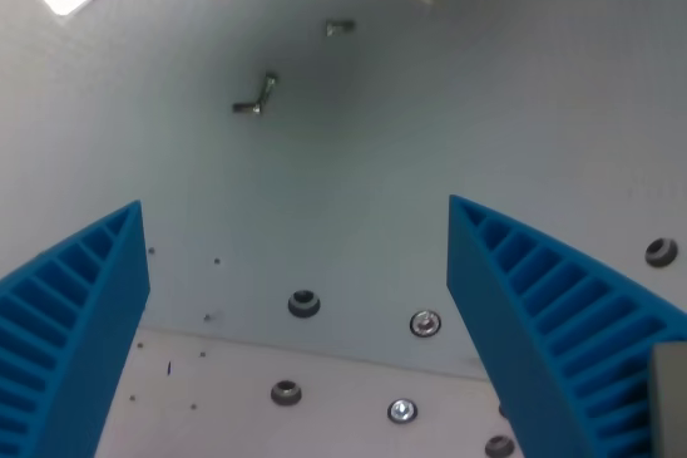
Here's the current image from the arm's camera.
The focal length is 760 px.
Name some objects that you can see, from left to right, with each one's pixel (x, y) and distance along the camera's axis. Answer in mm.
1. small metal screw: [334, 28]; 367 mm
2. small metal screw: [401, 410]; 447 mm
3. small metal screw: [424, 323]; 427 mm

